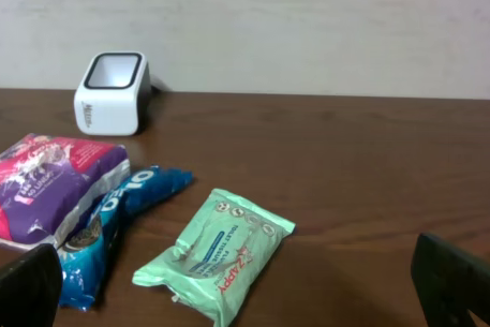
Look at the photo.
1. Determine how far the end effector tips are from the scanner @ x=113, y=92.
Around 0.416 metres.
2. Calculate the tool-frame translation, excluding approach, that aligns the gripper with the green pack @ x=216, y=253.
Left: 0.011 metres, down: 0.118 metres.
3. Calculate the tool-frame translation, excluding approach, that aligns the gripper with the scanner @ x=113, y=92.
Left: 0.159 metres, down: 0.059 metres.
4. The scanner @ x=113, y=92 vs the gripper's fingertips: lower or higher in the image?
Higher.
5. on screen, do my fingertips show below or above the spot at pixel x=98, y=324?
Above.
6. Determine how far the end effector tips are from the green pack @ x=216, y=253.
Around 0.183 metres.
